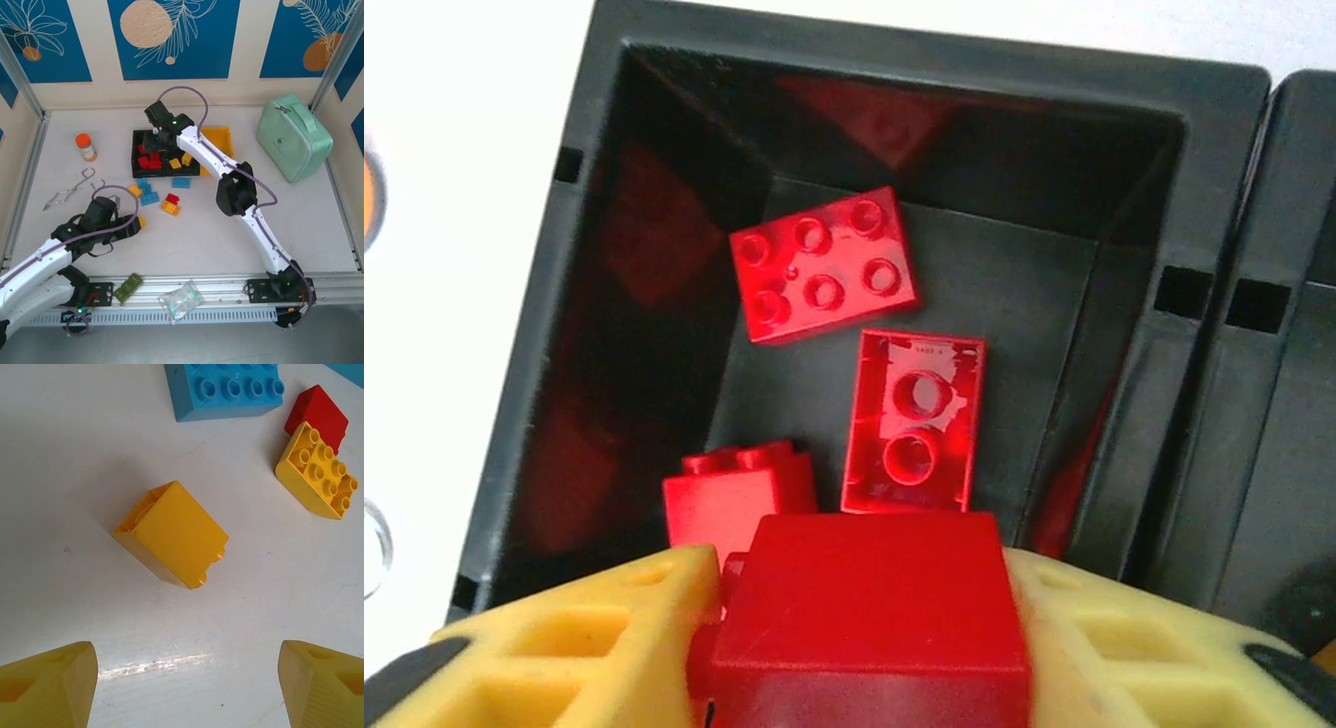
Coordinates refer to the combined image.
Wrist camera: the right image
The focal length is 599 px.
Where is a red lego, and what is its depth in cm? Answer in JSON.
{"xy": [865, 614], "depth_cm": 7.3}
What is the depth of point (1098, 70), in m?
0.093
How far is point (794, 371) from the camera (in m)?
0.184
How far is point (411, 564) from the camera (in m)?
0.224
